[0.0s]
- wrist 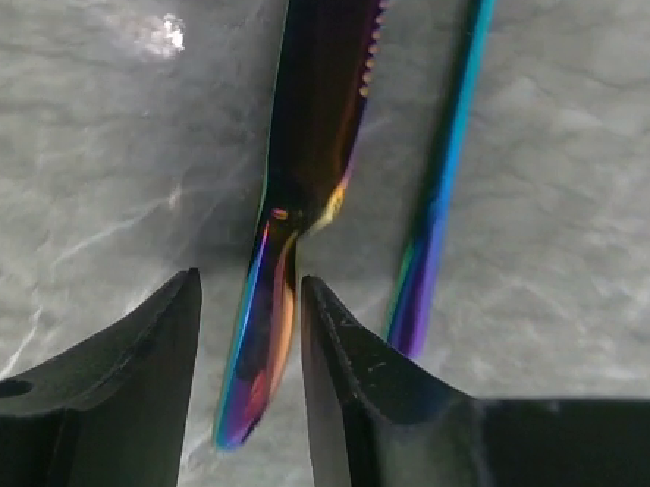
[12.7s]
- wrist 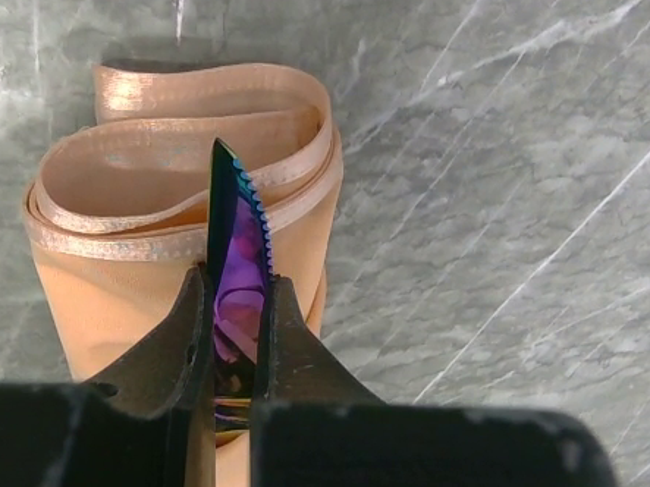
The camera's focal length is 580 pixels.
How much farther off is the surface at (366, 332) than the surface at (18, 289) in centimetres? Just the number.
6.2

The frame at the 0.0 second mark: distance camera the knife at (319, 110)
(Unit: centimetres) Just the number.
12.2

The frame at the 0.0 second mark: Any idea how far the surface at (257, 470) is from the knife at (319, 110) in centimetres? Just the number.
14.8

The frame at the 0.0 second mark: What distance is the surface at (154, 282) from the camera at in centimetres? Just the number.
15.7

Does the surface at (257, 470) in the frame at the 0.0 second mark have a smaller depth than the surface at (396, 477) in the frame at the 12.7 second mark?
No.

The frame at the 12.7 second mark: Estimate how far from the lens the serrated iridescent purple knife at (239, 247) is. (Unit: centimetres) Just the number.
13.7

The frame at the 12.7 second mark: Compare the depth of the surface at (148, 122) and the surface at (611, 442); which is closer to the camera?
surface at (148, 122)

